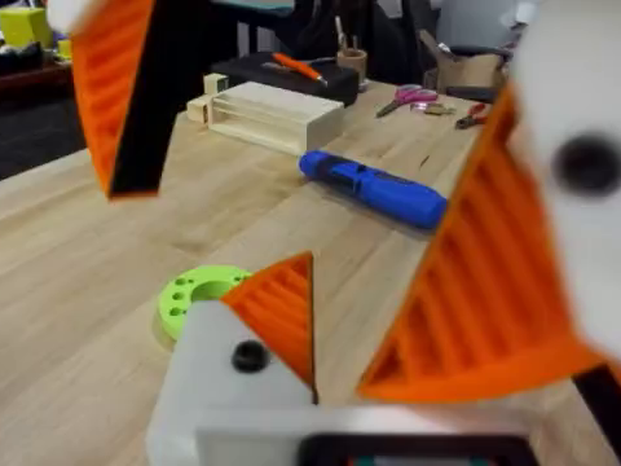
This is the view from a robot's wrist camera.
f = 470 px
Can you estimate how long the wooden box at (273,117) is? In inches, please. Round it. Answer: approximately 9 inches
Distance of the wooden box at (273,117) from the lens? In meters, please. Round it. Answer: approximately 0.69 meters
